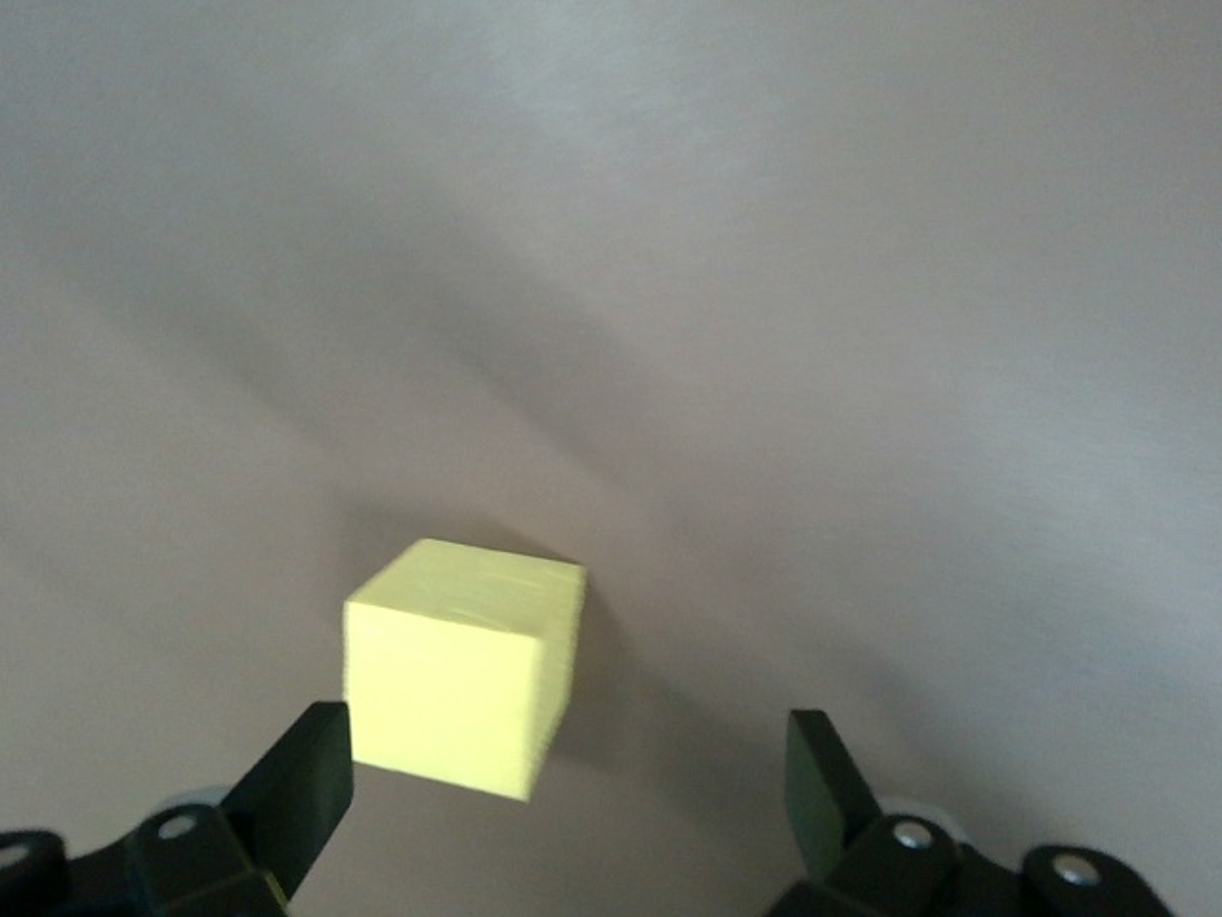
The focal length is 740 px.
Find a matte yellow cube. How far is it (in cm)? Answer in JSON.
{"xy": [461, 635], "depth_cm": 22.8}
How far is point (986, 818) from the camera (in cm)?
28.2
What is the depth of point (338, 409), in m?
0.281
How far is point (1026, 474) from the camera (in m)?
0.248
